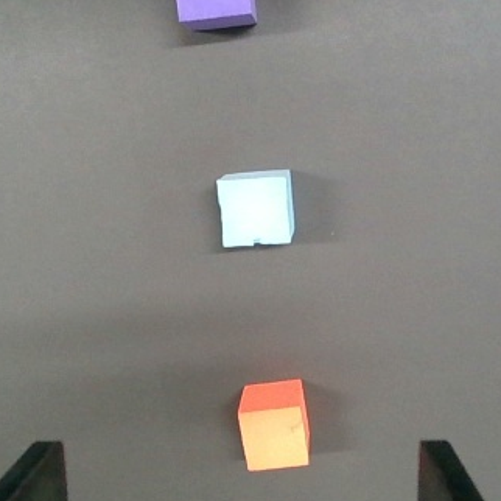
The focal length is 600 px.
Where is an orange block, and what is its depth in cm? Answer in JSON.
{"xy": [274, 427], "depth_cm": 56.7}
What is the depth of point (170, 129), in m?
0.573
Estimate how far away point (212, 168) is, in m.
0.578
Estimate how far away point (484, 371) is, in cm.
60.5
